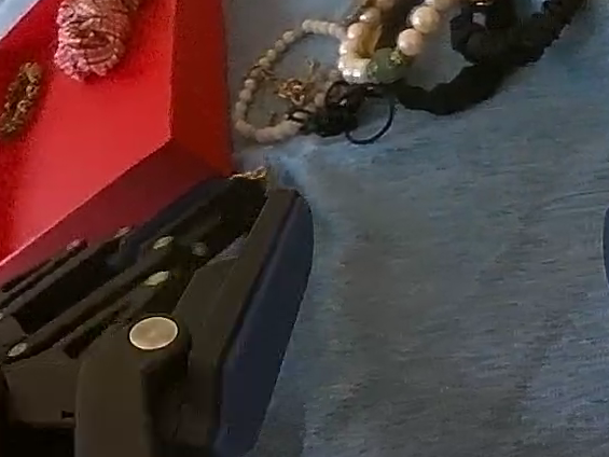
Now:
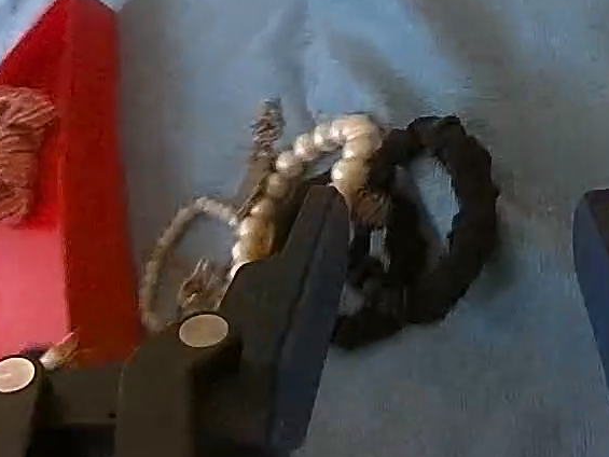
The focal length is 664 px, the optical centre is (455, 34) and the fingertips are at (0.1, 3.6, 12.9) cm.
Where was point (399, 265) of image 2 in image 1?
[498, 25]
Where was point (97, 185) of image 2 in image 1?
[198, 27]
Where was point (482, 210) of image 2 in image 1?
out of view
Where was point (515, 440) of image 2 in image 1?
[598, 166]
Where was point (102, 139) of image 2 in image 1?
out of view
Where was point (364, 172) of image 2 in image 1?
out of view
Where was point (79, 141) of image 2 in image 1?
out of view
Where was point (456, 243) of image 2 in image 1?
out of view
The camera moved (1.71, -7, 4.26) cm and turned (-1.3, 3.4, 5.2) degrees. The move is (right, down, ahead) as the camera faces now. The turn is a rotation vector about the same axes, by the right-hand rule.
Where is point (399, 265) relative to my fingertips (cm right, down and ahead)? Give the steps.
In image 1: (498, 25)
Lens distortion: small
Without the rotation = (498, 25) rotated by (1.3, -3.4, -5.2) degrees = (457, 8)
Parallax in y = 8 - 265 = -257 px
Pixels from centre = 8 - 34 = -26 px
Depth = (focal length * move down - pixels from centre * move ahead) / parallax = (664 * (-7) - (-26) * 4.26) / (-257) = (-4648 - (-110.76)) / (-257) = -4537.24 / (-257) = 17.7 cm
Right of the camera: about -1.6 cm
Down from the camera: about 6.5 cm
Offset = (right, down, depth) - fingertips = (-1.6, 6.5, 17.7) - (0.1, 3.6, 12.9) = (-1.7, 2.9, 4.8) cm
Between the fingers? no
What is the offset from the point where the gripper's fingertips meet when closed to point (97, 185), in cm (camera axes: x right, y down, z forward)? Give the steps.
In image 1: (198, 27)
Lens distortion: too large to triangulate
Depth by eye: about 26.2 cm
Right of the camera: about -16.1 cm
Down from the camera: about 6.8 cm
Offset = (right, down, depth) - fingertips = (-16.1, 6.8, 26.2) - (0.1, 3.6, 12.9) = (-16.2, 3.2, 13.3) cm
Between the fingers? no
